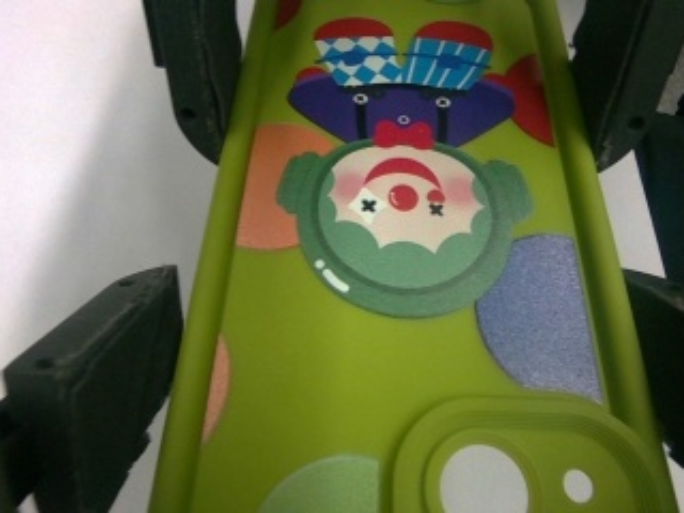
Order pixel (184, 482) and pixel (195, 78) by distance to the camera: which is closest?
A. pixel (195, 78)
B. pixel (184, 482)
B
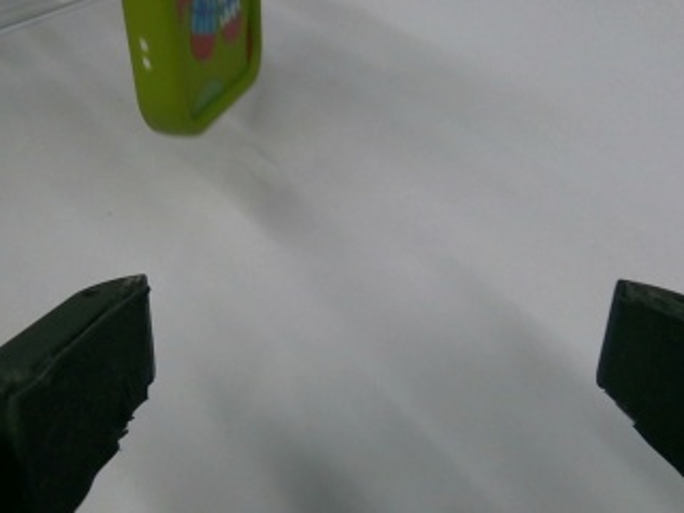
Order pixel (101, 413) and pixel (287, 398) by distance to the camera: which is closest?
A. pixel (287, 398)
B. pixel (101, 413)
B
